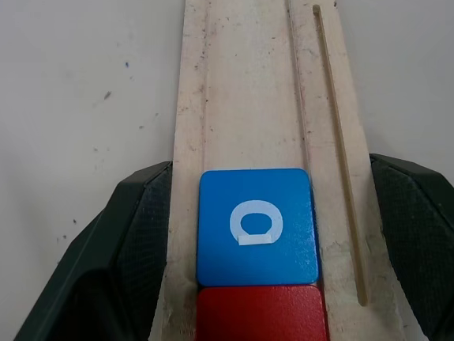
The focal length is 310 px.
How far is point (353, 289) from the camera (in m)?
0.078
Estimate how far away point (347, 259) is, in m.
0.081
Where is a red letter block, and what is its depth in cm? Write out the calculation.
Position in the image: (260, 314)
Edges: (197, 312), (323, 312)
Apparent span = 323 - 197 = 126 px
Physical span ≈ 3.0 cm
Depth = focal length · physical span / apparent span = 310 · 3.0 / 126 = 7.4 cm
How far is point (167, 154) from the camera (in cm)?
10.3
